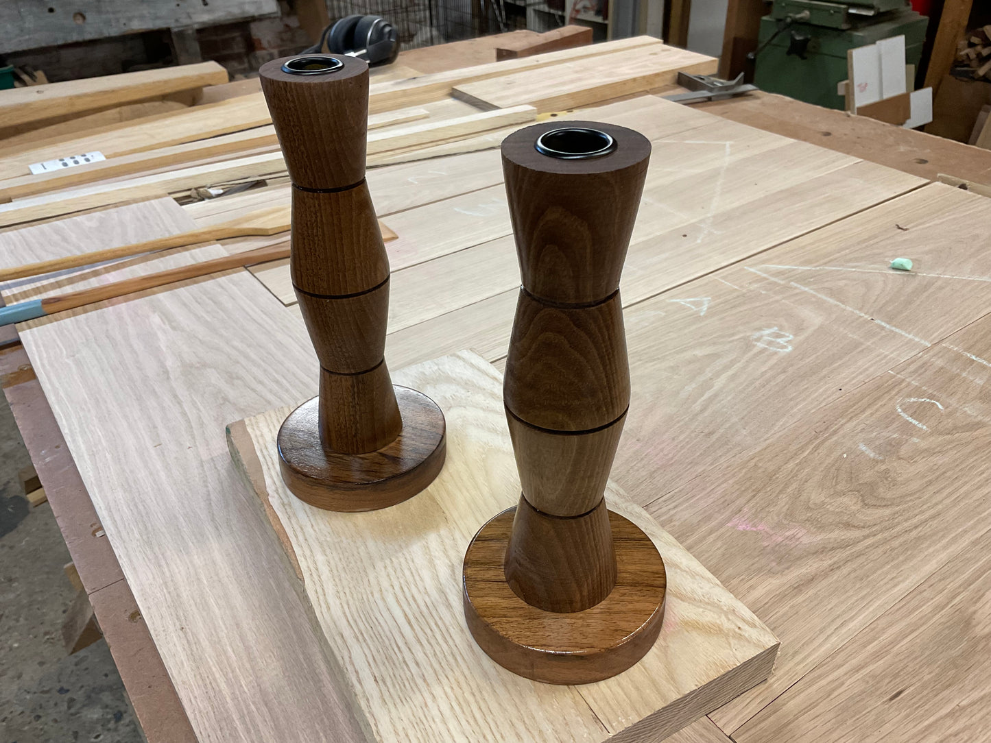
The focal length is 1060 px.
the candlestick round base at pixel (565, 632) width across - 9.6 cm
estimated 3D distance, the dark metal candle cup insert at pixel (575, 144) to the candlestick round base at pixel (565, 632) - 23.2 cm
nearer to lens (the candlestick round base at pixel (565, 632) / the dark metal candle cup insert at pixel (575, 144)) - the dark metal candle cup insert
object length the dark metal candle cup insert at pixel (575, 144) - 3.4 cm
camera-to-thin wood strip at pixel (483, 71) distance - 145.5 cm
